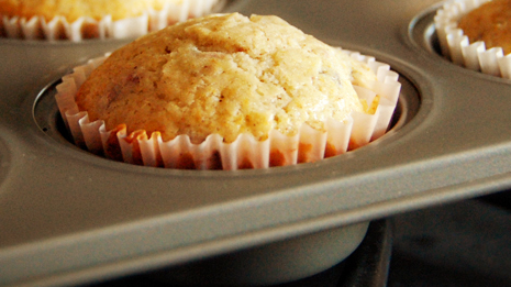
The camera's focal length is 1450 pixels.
| the muffin located at (x=226, y=96) distance to camera (cm) | 29.3 |
| the pleated cupcake wrapper located at (x=239, y=146) distance from viewpoint (cm) | 28.3 |
| the pleated cupcake wrapper located at (x=239, y=146) length (cm) | 6.2 |
| the muffin located at (x=226, y=96) span (cm) | 6.9 |
